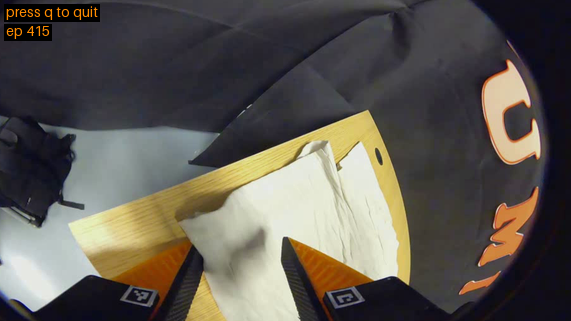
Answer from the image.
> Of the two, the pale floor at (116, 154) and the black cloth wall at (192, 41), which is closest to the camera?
the black cloth wall
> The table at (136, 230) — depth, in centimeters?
10.9 cm
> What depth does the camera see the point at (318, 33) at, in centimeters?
43.8 cm
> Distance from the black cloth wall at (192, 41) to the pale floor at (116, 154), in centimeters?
65.4 cm
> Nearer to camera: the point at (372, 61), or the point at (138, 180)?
the point at (372, 61)
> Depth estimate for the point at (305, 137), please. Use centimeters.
30.6 cm
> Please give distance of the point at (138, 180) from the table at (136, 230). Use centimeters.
78.9 cm
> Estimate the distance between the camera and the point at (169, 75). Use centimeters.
44.6 cm
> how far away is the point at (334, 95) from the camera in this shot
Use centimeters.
63.7 cm
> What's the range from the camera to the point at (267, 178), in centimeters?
21.0 cm
